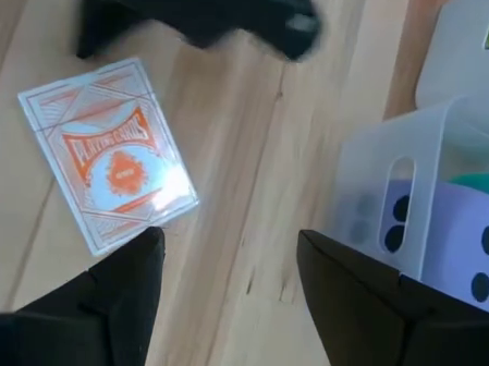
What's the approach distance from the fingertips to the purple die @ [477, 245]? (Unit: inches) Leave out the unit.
3.0
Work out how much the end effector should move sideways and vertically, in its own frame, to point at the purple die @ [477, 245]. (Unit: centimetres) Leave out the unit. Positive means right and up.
(+14.5, -4.7)
